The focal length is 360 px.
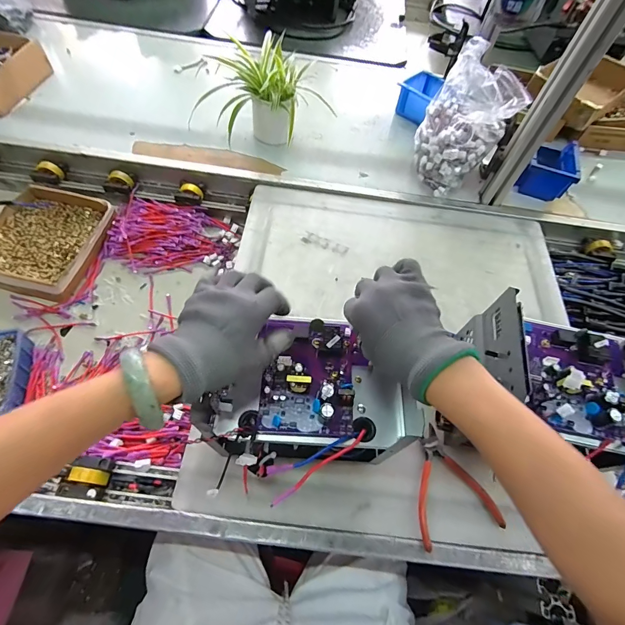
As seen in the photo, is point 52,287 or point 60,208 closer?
point 52,287

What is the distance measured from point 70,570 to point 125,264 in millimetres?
849

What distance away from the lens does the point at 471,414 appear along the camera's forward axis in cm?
29.2

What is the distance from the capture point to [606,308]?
2.255 ft

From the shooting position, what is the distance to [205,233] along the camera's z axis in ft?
2.486

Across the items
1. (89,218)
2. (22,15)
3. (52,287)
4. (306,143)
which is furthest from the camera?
(22,15)

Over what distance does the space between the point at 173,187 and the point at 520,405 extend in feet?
2.499

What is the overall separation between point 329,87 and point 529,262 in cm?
66.0

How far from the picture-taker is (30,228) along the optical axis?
71.7 cm

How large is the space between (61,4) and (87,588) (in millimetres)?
1727

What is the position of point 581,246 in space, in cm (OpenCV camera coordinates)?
(57.2, -14.1, 77.3)

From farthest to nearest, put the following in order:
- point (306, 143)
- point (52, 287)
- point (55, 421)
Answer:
point (306, 143)
point (52, 287)
point (55, 421)

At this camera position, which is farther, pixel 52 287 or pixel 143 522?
pixel 52 287

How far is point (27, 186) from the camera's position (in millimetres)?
738

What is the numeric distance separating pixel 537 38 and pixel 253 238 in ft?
3.856

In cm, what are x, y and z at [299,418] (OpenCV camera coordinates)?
(-1.4, 11.1, 37.9)

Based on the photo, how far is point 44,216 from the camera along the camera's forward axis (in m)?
0.732

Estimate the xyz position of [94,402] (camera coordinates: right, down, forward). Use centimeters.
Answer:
(-16.3, 6.7, 27.2)

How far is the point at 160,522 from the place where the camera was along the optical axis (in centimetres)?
43.8

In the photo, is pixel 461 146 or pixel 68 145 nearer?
pixel 461 146

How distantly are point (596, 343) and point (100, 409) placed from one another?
513mm

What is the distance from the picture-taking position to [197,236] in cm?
74.3

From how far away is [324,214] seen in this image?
0.719m
